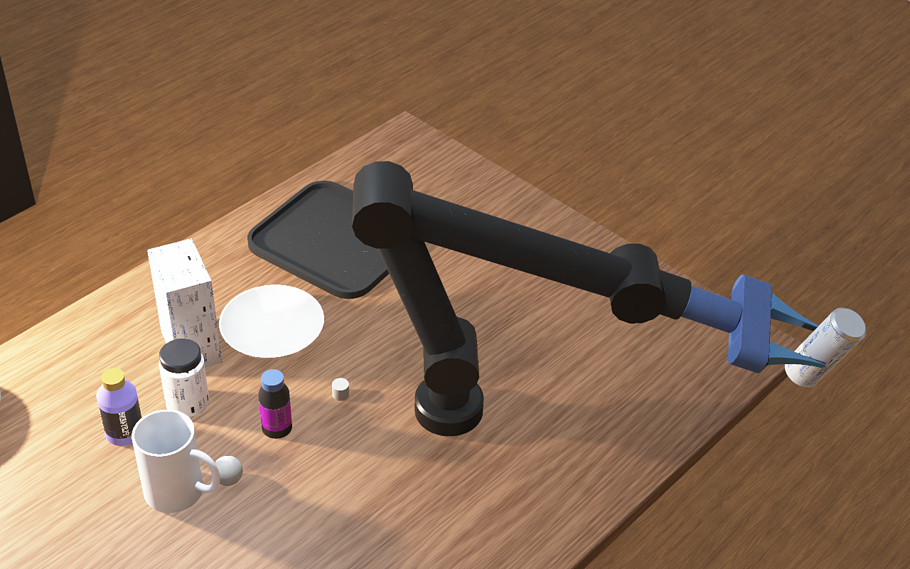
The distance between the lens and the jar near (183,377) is 180 cm.
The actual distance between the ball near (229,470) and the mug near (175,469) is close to 9 cm.
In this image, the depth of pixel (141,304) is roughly 203 cm.
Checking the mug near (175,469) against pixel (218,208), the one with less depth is the mug near (175,469).
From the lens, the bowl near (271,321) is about 200 cm away.
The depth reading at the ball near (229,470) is 175 cm.
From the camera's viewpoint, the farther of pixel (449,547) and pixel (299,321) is pixel (299,321).
